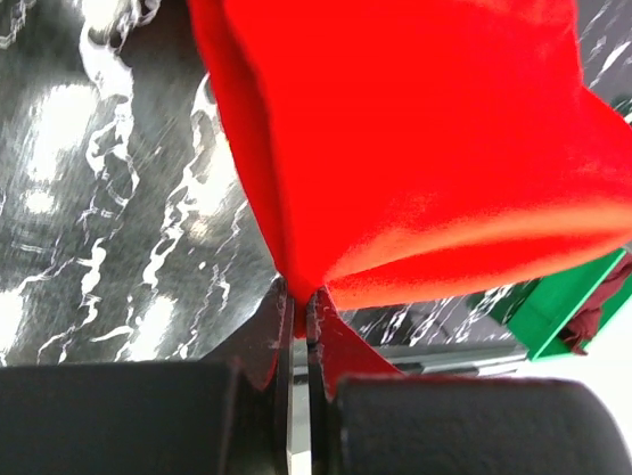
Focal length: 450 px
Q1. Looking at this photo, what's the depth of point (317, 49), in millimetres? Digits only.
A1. 206

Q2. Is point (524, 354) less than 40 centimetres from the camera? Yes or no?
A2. no

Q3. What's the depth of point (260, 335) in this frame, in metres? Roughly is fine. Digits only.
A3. 0.09

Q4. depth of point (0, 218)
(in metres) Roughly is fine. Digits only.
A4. 0.20

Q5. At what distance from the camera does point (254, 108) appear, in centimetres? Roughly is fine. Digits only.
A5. 18

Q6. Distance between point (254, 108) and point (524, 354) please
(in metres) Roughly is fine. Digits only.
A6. 0.81

